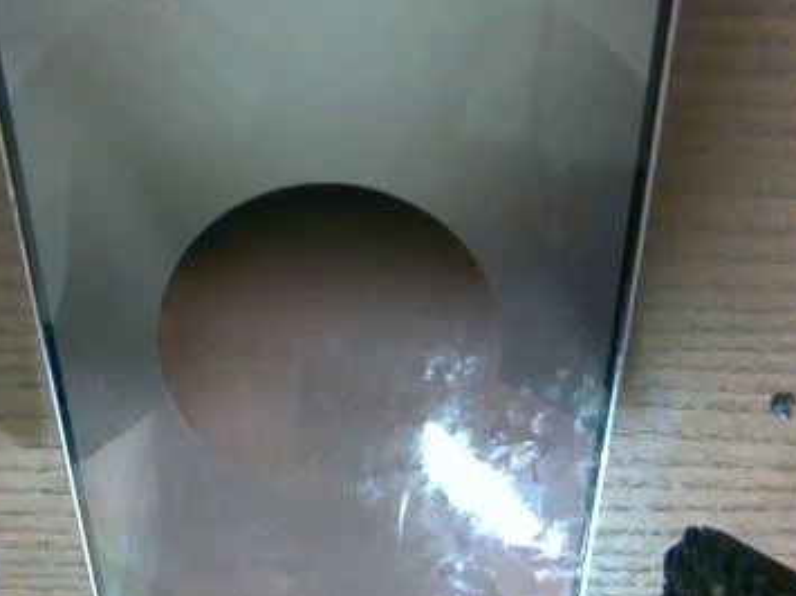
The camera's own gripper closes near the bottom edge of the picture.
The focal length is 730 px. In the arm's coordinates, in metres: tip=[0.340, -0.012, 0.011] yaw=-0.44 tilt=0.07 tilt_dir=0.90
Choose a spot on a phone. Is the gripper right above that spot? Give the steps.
Phone: pixel (330, 106)
Going straight down, the gripper lands at: (321, 487)
Error right in the picture ≈ 0.001 m
Error up in the picture ≈ 0.057 m
Picture right, in the arm's axes = (cos(yaw), sin(yaw)) = (cos(-0.44), sin(-0.44)) = (0.905, -0.426)
Picture up, in the arm's axes = (-sin(yaw), cos(yaw)) = (0.426, 0.905)
Move = error right × picture right + error up × picture up = 0.001 × (0.905, -0.426) + 0.057 × (0.426, 0.905) = (0.025, 0.051) m
Goal = tip + move = (0.340, -0.012) + (0.025, 0.051) = (0.365, 0.039) m
Distance to move = √(0.025² + 0.051²) = 0.057 m
Lined up (within 0.02 m)? 0.057 ≥ 0.02, so no
